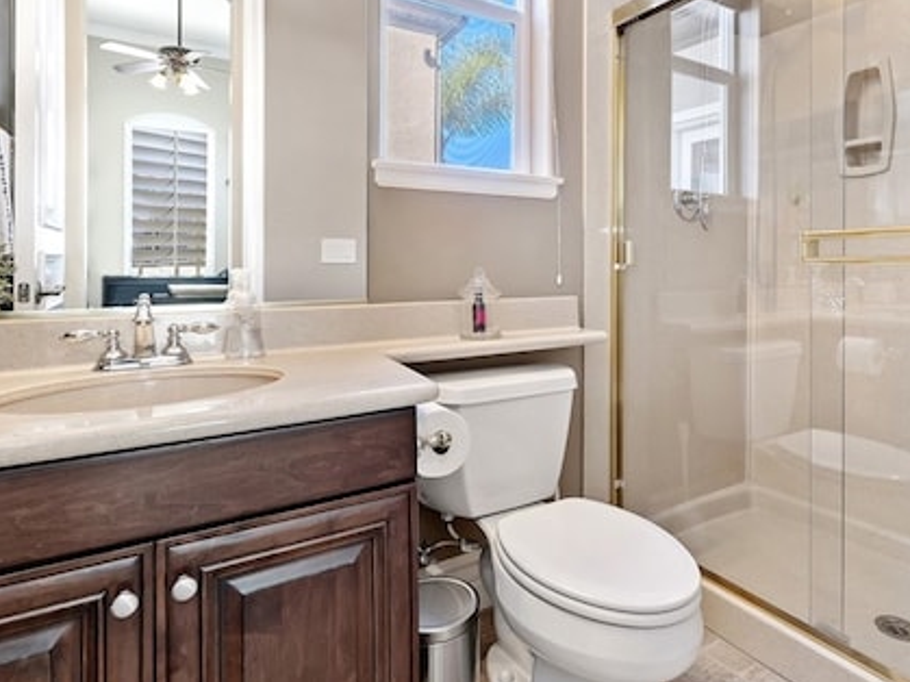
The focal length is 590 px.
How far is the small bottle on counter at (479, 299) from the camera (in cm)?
167.0
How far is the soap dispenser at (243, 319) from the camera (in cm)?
133.3
